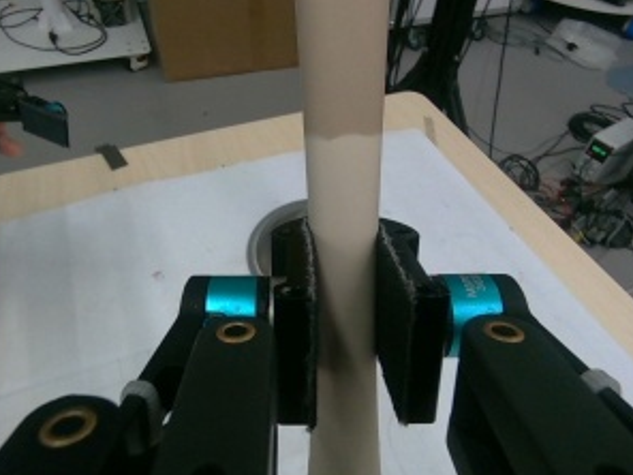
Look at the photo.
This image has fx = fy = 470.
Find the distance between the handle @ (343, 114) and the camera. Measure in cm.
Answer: approximately 7.8 cm
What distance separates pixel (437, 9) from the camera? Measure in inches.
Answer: approximately 50.9 in
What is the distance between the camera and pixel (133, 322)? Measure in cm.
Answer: approximately 39.4 cm
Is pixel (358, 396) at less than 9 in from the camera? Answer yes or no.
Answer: yes
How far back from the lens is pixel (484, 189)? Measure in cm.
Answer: approximately 55.8 cm
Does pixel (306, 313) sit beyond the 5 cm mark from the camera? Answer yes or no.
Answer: yes
